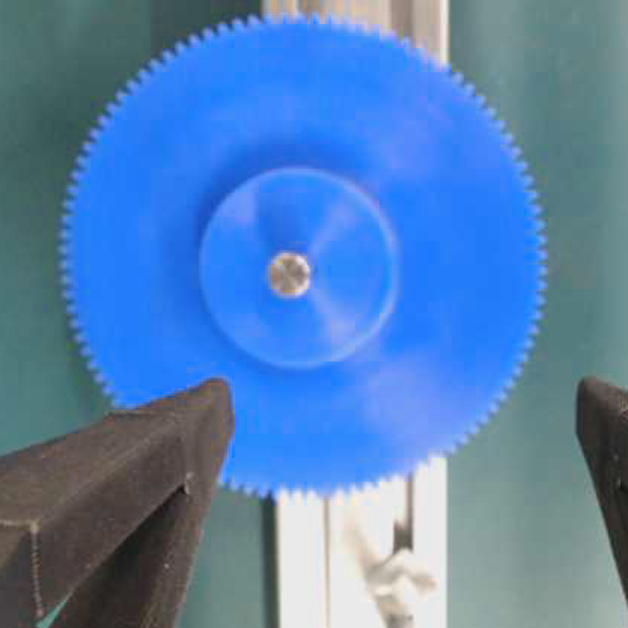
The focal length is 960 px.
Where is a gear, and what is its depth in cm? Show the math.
Location: (300, 256)
Endpoints: (107, 111), (504, 395)
Size in the image = √((504 − 107)² + (395 − 111)²) = 488 px
Real size ≈ 15.0 cm
Distance = focal length × real size ÷ size in the image = 960 × 15.0 ÷ 488 = 29.5 cm
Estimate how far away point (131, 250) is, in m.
0.295
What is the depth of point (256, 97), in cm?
28.8
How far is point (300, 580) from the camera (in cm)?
34.7
